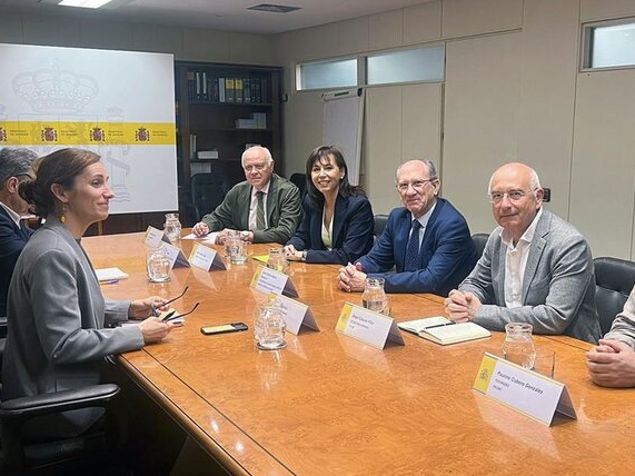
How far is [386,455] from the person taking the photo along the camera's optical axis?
1233 mm

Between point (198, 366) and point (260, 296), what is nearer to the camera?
point (198, 366)

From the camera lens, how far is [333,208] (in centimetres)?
351

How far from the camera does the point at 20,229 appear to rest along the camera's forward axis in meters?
2.89

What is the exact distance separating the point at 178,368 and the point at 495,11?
4.29 meters

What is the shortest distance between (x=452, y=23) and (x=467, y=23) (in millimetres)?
184

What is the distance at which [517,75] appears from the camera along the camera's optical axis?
4939 millimetres

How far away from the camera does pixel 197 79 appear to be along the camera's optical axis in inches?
283

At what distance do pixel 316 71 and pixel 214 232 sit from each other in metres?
3.78

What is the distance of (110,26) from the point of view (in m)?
6.76

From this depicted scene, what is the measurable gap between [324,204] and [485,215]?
7.23 feet

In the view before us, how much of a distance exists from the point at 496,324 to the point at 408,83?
4.25m

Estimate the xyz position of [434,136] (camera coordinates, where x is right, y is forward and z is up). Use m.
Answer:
(1.04, 5.70, 0.90)

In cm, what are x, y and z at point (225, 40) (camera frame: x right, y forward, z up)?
(-106, 747, 227)

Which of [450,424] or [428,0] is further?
[428,0]

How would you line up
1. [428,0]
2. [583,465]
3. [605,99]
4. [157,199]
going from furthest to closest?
[157,199]
[428,0]
[605,99]
[583,465]

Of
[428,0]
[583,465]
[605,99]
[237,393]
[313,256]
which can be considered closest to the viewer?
[583,465]

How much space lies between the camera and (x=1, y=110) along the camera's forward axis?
5797 mm

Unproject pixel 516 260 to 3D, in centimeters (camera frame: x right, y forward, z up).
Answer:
(72, 231, -8)

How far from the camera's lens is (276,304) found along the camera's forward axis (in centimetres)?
199

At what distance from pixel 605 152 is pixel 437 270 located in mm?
2384

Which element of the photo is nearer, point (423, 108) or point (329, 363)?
point (329, 363)

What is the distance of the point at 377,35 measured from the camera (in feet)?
20.4
